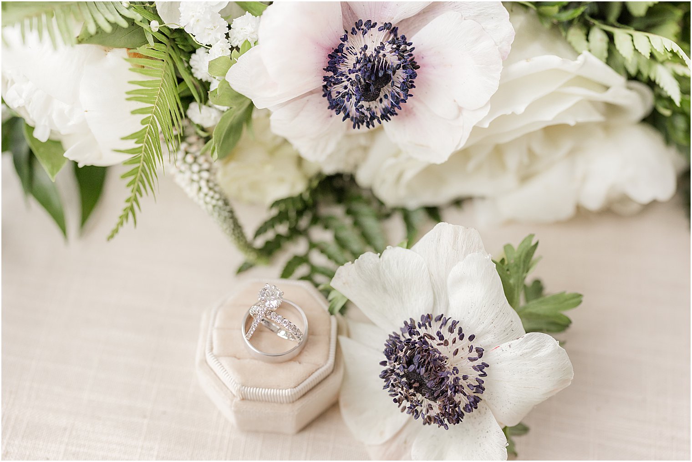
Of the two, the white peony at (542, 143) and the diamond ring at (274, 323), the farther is the white peony.
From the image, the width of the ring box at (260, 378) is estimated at 0.055 m.
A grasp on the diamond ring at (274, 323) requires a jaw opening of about 0.023 m.
